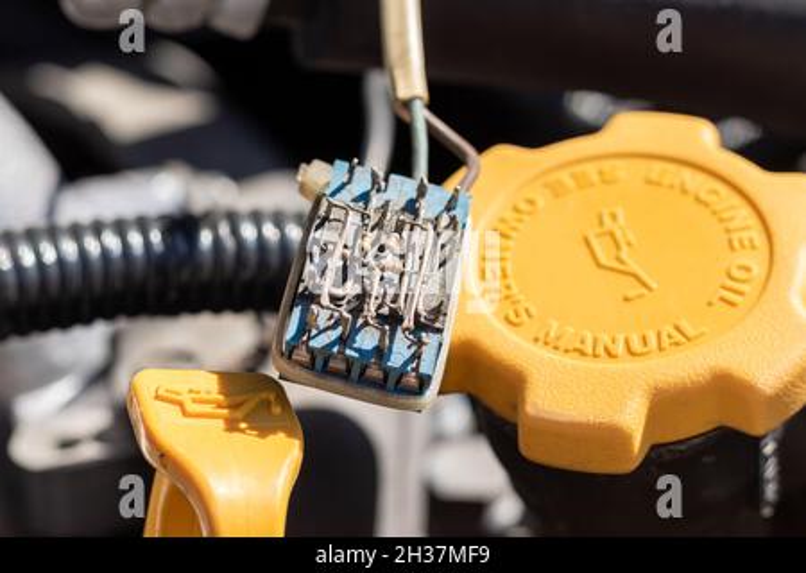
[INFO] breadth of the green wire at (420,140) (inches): 0.1
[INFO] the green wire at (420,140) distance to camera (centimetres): 35.4
